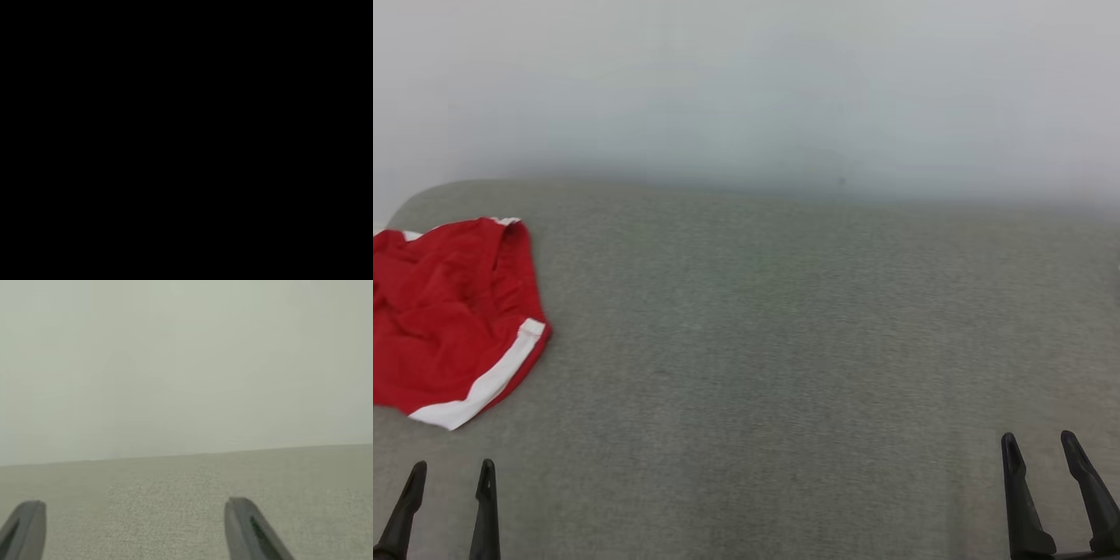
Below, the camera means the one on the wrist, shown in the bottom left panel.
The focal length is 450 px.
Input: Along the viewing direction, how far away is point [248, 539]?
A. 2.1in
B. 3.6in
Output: B
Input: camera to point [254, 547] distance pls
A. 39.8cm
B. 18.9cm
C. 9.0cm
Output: C
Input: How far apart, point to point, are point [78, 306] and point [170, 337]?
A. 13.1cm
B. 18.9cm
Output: A
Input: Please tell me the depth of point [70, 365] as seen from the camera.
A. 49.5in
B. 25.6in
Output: B
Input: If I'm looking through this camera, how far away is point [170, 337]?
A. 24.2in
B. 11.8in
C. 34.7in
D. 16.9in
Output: A
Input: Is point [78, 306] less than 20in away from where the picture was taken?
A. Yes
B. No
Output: B
